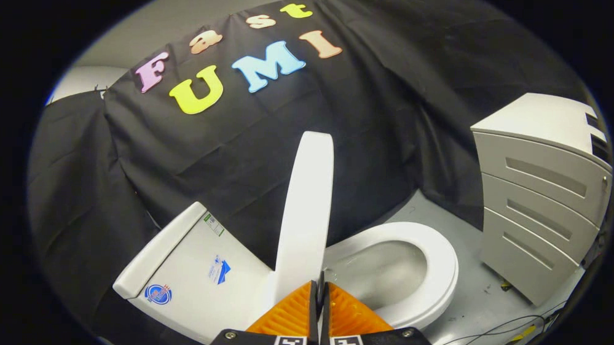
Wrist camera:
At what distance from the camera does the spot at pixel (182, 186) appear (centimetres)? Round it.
97 cm
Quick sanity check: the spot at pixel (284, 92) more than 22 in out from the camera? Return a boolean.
true
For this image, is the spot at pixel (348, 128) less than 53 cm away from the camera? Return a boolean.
false
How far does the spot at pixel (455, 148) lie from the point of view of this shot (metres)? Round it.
0.77 m
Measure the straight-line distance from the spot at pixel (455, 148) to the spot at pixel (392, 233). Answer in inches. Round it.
29 in
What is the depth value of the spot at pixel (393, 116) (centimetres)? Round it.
106 cm
